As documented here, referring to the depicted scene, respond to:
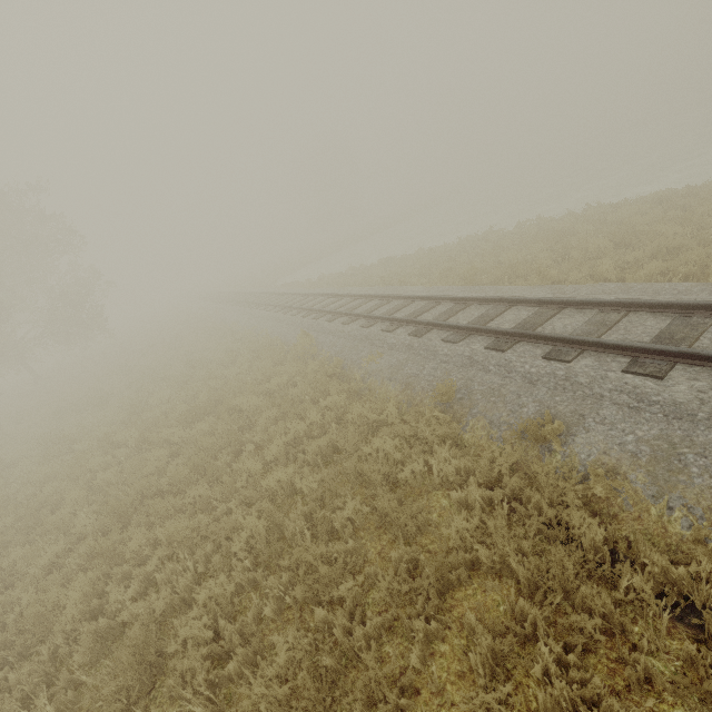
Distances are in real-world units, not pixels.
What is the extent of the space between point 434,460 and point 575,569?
2285 mm

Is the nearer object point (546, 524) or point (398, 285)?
point (546, 524)

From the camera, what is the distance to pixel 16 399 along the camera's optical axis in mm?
22344

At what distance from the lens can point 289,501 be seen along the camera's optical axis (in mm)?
5676

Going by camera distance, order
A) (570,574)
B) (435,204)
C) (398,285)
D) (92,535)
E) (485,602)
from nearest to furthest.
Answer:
1. (570,574)
2. (485,602)
3. (92,535)
4. (398,285)
5. (435,204)

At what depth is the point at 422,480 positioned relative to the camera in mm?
5469

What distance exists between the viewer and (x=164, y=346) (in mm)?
22047

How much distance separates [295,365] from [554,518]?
7.70 meters

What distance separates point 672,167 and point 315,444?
98.6 ft

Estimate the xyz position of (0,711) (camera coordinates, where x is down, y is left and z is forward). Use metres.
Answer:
(4.02, 4.02, 4.02)

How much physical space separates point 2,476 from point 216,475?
29.7 ft

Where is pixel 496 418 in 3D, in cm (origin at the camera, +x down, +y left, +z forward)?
(98, -220, 557)

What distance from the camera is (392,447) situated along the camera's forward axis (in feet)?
18.8

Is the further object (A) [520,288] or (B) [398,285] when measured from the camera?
(B) [398,285]

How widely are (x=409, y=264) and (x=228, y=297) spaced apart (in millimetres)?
19284

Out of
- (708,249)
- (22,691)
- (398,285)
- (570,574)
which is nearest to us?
(570,574)

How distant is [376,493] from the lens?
5.36 meters

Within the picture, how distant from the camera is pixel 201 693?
374 cm

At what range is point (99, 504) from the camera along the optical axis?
786cm

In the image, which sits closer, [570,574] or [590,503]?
[570,574]
